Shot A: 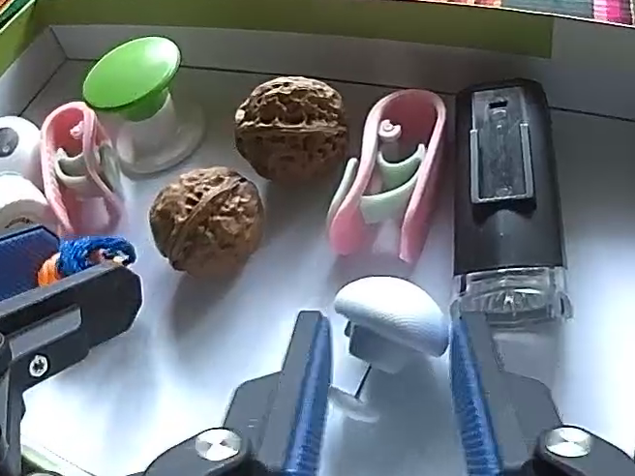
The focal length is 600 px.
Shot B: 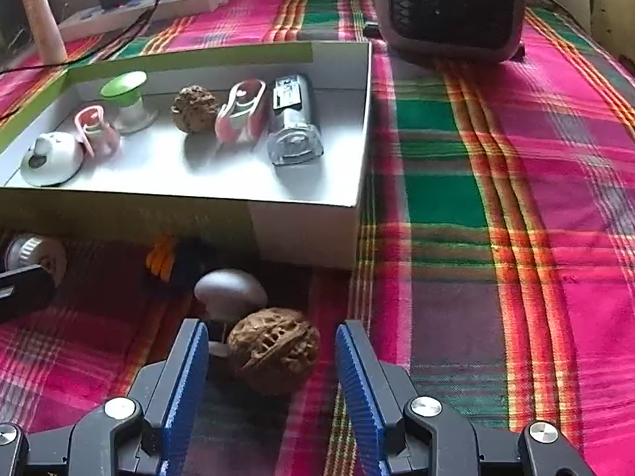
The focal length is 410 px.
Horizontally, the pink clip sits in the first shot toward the left.
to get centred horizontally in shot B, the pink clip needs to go right.
